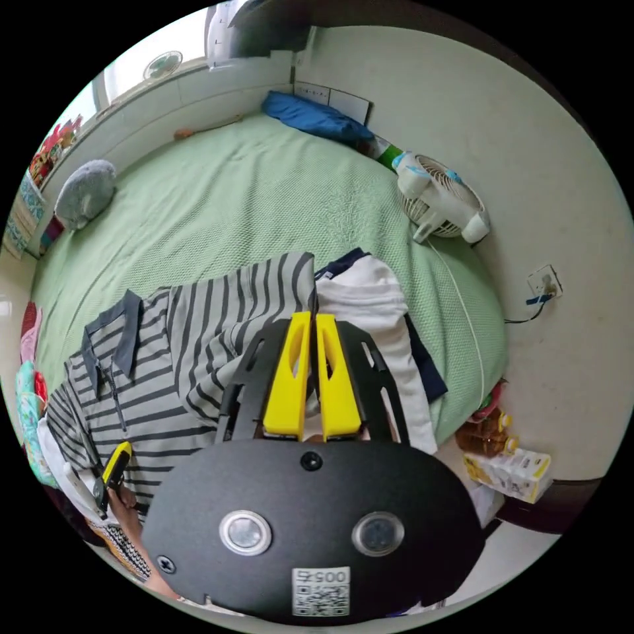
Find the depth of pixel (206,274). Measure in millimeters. 317 mm
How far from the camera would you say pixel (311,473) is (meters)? 0.042 m
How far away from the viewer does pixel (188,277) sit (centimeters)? 31.0 cm
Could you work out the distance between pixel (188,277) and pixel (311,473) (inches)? 15.6 in
